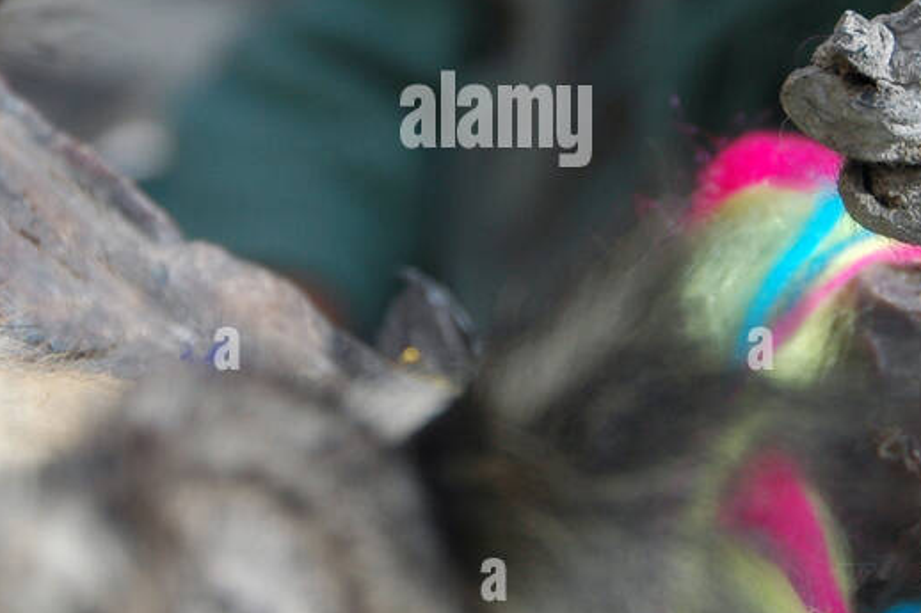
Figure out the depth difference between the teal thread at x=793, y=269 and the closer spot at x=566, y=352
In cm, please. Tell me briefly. Roughly 10.1 cm.
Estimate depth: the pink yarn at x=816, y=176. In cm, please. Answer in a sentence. It's roughly 38.8 cm from the lens.
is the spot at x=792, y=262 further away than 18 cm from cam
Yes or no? Yes.
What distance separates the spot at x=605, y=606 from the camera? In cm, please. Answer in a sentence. I'd say 25.8 cm.
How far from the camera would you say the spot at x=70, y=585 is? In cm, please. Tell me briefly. Close to 24.4 cm.
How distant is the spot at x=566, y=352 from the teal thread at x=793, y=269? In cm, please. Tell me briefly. About 10.6 cm.
